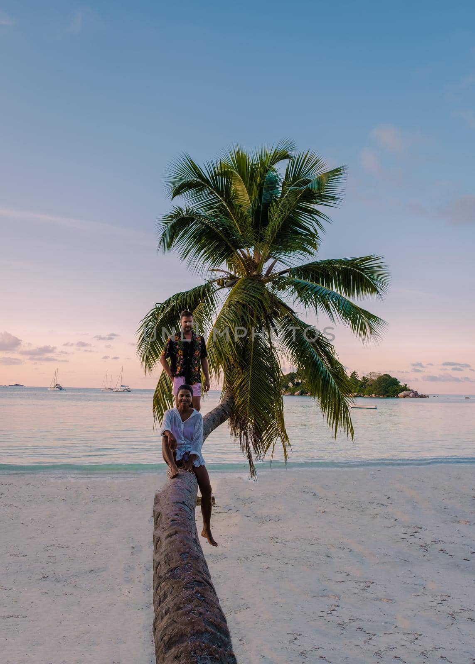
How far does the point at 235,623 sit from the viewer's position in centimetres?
541

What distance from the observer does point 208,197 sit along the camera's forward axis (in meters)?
10.5

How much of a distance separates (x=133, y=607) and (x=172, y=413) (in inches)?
107

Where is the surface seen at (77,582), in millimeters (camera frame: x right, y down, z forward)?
(-2213, 3469, 6484)

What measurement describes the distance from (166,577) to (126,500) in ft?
29.1

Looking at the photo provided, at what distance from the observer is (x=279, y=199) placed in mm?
10516

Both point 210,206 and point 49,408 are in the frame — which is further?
point 49,408

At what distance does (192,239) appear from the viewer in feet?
34.8

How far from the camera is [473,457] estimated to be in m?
20.6

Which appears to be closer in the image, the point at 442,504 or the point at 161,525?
the point at 161,525

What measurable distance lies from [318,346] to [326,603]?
4663mm

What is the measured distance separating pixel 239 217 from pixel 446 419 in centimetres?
4390

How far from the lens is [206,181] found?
10.2m

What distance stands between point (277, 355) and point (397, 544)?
409 cm

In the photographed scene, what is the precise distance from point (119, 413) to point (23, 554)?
133 feet

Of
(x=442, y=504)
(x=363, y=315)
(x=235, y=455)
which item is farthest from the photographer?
(x=235, y=455)

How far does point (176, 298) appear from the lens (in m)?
9.95

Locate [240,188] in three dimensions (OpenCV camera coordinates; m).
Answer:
(0.07, -3.38, 11.03)

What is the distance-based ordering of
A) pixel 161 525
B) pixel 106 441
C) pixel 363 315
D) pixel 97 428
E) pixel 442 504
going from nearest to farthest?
pixel 161 525, pixel 363 315, pixel 442 504, pixel 106 441, pixel 97 428

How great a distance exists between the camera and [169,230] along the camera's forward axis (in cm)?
1048

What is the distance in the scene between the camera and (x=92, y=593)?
20.3 feet

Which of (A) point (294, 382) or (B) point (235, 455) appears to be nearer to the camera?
(A) point (294, 382)

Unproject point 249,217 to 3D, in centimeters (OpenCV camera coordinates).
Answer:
(26, -251, 1025)
